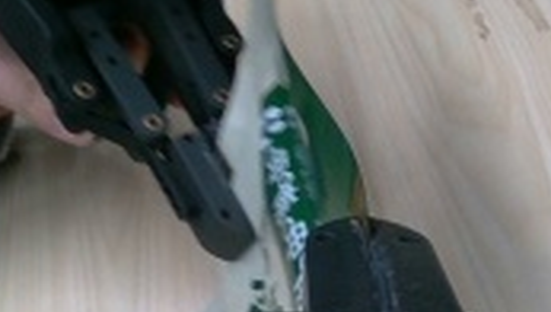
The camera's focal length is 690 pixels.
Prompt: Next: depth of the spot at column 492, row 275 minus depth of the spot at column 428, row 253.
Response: 6.3 inches

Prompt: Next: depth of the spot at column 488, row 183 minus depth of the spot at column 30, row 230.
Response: -2.2 inches

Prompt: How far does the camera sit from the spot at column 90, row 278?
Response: 12.3 inches

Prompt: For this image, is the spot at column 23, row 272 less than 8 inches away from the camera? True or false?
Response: False

